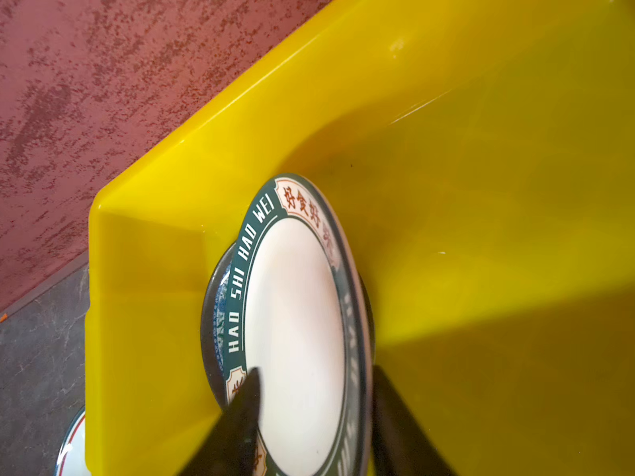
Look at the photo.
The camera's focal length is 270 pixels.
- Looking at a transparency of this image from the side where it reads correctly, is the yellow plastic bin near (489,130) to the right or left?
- right
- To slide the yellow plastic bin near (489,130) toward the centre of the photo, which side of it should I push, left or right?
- right
